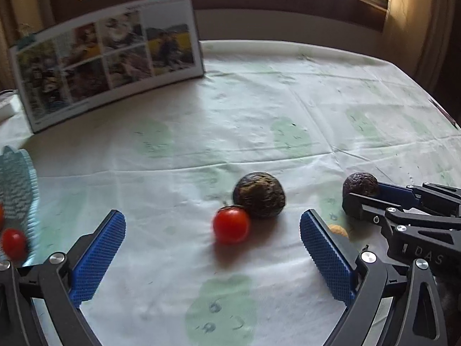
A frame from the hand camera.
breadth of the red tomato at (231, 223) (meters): 0.026
